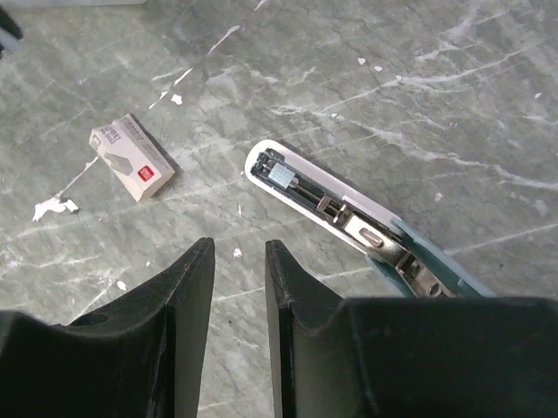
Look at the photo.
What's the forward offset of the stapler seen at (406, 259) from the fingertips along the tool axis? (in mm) 22 mm
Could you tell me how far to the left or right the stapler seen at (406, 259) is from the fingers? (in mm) Right 82 mm
